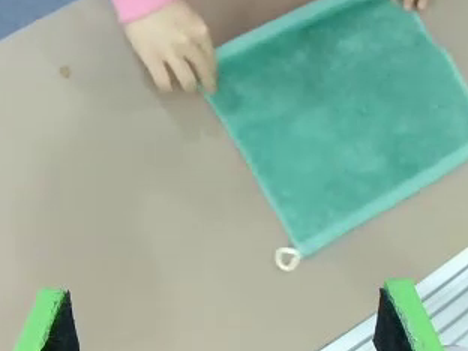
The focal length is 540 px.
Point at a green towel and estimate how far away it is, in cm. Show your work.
Pixel: (345, 110)
Endpoints: (292, 12), (401, 198)
Size in pixels = √((401 - 292)² + (198 - 12)²) = 216 px
True size ≈ 30.4 cm
Depth = focal length × true size / size in pixels = 540 × 30.4 / 216 = 76.0 cm
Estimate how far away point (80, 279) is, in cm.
66.9
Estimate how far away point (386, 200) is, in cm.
70.4
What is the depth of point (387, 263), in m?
0.682
